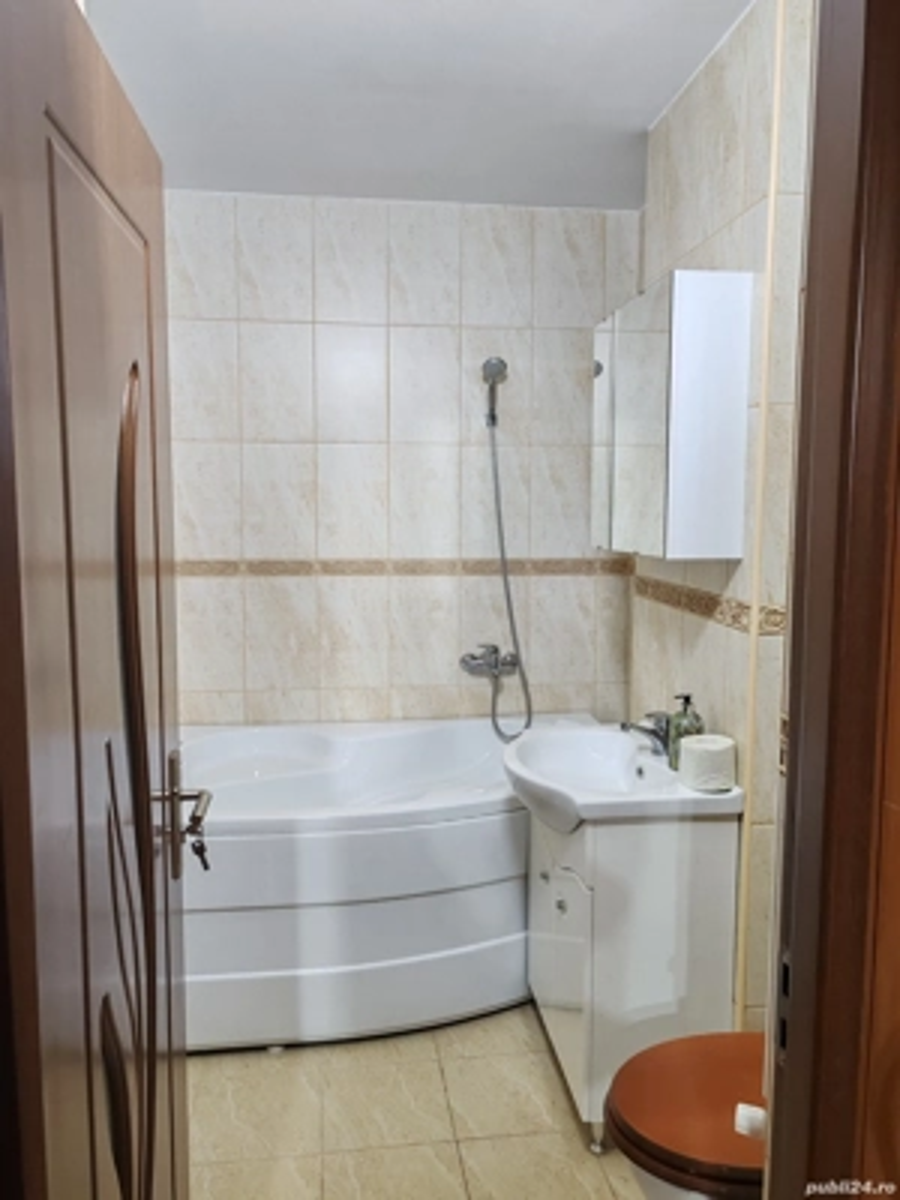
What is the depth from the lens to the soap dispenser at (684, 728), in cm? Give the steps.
Edge pixels: (679, 693), (676, 770)
Real span parallel to the image plane ≈ 17.4 cm
Apparent span = √((679 - 676)² + (770 - 693)²) = 77 px
Focal length ≈ 940 px
Depth = focal length × real span / apparent span = 940 × 17.4 / 77 = 212.4 cm
